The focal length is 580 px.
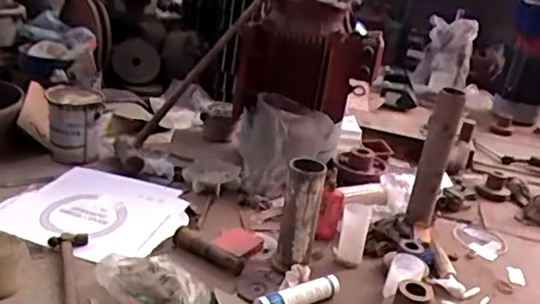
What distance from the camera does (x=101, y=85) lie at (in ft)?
8.933

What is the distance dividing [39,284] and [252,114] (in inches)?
41.25

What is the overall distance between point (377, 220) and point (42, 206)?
1049 mm

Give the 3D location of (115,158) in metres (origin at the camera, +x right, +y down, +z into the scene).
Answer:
(-0.589, 0.026, 2.204)

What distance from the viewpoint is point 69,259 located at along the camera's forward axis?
5.044 ft

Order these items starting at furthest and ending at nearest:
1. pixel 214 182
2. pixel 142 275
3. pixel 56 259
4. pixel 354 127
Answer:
1. pixel 354 127
2. pixel 214 182
3. pixel 56 259
4. pixel 142 275

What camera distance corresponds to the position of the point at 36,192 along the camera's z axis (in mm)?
1865

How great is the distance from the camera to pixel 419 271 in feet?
4.779

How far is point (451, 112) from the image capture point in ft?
5.662

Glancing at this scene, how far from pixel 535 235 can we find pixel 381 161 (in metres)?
0.610

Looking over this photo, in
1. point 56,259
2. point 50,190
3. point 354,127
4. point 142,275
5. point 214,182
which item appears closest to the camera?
point 142,275

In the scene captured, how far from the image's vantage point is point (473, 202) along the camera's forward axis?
214.8cm

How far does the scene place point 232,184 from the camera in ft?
6.937

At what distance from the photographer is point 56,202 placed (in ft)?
5.972

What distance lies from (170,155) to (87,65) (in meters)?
0.705

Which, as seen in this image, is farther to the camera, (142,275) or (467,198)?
(467,198)

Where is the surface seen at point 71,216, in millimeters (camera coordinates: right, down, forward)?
(-607, 196, 1760)

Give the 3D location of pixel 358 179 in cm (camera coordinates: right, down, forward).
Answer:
(31.6, 9.8, 204.8)

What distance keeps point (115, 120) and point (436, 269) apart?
1.591 meters

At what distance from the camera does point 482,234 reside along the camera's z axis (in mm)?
1947

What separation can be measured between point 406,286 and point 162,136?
1470 mm

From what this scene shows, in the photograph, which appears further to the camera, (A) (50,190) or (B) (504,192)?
(B) (504,192)

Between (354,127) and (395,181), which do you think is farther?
(354,127)
